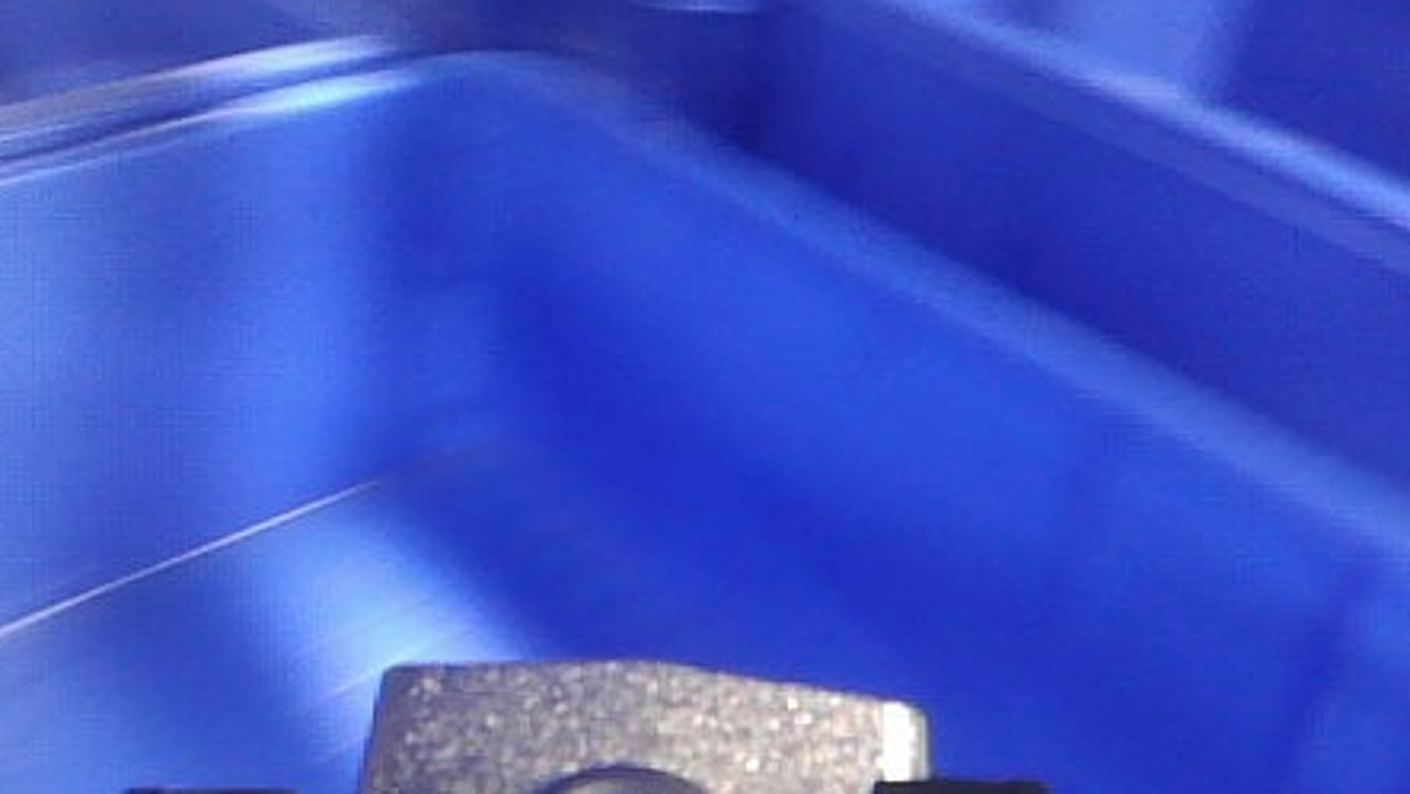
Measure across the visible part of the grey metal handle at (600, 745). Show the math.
True size ≈ 4.0 cm
Endpoints: (372, 726), (925, 774)
Size in the image = √((925 - 372)² + (774 - 726)²) = 555 px
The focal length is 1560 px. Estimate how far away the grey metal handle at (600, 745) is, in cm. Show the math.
Depth = focal length · true size / size in the image = 1560 · 4.0 / 555 = 11.2 cm
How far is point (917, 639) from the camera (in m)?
0.466
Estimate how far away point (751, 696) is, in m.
0.117
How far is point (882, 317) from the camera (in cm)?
44.0
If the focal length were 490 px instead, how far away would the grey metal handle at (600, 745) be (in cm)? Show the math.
Depth = focal length · true size / size in the image = 490 · 4.0 / 555 = 3.5 cm
